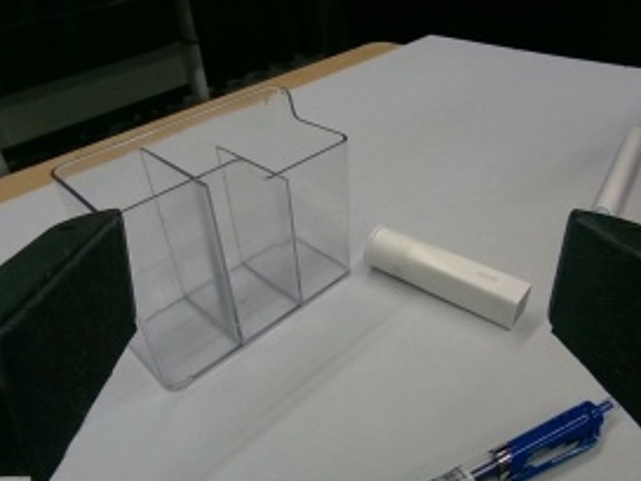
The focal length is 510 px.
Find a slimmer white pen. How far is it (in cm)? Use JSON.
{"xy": [477, 287], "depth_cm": 26.0}
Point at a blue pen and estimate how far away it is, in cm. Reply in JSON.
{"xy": [564, 437], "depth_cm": 20.1}
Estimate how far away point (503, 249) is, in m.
0.314
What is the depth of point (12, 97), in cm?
157.6
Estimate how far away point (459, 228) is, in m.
0.335
